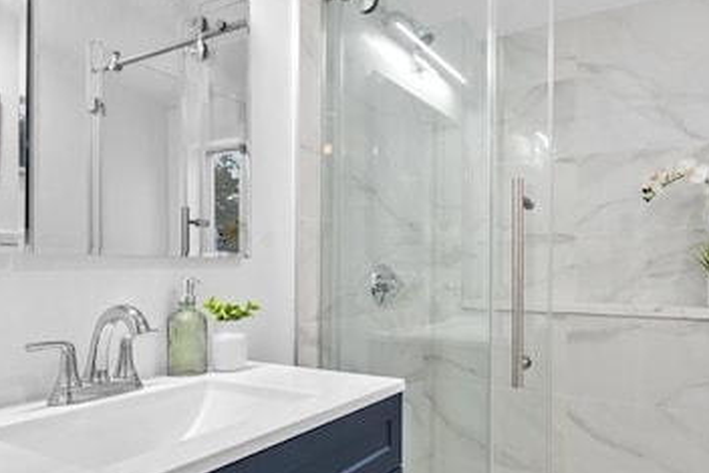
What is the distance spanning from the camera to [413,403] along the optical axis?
1679mm

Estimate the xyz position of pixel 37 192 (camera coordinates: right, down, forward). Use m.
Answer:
(-0.56, -0.08, 1.06)

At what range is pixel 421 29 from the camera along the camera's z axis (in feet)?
5.53

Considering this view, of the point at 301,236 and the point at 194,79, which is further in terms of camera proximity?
the point at 301,236

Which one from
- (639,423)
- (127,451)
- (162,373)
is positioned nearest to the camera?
(127,451)

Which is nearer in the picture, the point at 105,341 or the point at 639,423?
the point at 105,341

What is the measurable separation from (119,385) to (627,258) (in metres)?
1.81

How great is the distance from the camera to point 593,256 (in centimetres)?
217

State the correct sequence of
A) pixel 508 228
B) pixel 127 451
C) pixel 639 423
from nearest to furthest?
pixel 127 451, pixel 508 228, pixel 639 423

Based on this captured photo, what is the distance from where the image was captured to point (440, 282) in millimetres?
1648

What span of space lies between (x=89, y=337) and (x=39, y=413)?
0.69 ft

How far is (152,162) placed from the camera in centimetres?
126

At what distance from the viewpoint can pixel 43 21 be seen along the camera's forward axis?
3.56 ft

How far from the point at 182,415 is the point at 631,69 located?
204cm

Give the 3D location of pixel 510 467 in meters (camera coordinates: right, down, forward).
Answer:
(0.45, 0.66, 1.54)

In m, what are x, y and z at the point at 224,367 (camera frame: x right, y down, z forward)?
(-0.29, 0.30, 1.30)

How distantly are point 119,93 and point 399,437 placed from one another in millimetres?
912

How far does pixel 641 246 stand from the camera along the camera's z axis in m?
2.08

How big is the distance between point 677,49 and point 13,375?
7.61 ft

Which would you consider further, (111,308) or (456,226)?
(456,226)

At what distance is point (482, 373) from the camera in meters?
1.56

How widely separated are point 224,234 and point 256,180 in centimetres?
20

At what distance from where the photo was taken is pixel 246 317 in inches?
55.3
